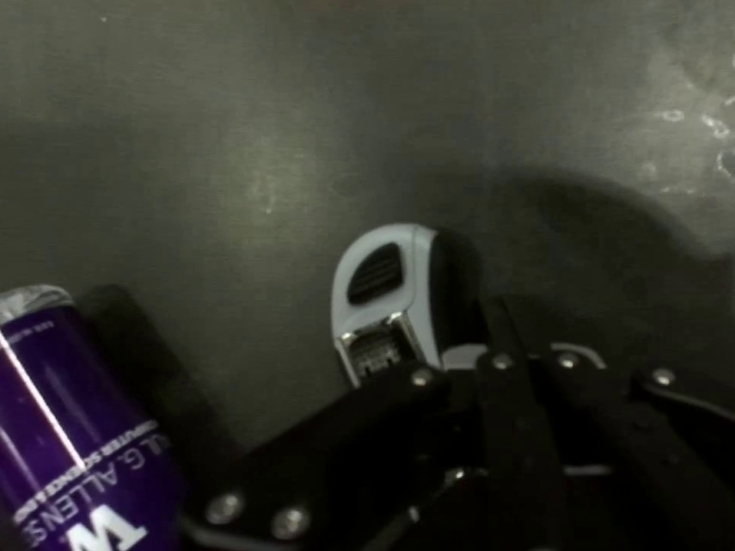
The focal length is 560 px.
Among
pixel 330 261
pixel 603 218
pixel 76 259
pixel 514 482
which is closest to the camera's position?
pixel 514 482

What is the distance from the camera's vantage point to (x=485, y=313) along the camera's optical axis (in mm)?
153

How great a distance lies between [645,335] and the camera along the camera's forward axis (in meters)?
0.160

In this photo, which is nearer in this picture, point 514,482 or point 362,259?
point 514,482

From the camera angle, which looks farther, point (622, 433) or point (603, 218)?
point (603, 218)

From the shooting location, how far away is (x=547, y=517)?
0.072 meters

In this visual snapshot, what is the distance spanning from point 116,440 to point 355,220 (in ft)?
0.333

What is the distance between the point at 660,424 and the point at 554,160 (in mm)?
92

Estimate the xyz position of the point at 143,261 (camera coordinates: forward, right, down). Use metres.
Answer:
(0.210, -0.081, -0.005)

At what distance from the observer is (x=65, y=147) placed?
8.44 inches

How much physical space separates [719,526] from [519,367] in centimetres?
5.6

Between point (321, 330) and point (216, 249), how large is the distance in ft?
0.154

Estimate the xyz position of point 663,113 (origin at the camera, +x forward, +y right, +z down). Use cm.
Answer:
(15.4, 8.3, -4.6)

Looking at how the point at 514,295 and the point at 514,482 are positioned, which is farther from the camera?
the point at 514,295

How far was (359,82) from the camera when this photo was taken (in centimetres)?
18.0

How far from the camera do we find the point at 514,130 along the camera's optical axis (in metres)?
0.166

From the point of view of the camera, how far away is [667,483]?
8.0 centimetres

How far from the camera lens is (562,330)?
0.549ft

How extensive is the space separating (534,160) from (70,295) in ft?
0.576

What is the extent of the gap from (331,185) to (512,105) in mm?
62

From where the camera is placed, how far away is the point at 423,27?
172 mm

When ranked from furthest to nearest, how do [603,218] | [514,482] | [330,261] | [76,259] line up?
[76,259], [330,261], [603,218], [514,482]

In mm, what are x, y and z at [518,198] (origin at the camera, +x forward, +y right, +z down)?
(168, 46, -23)
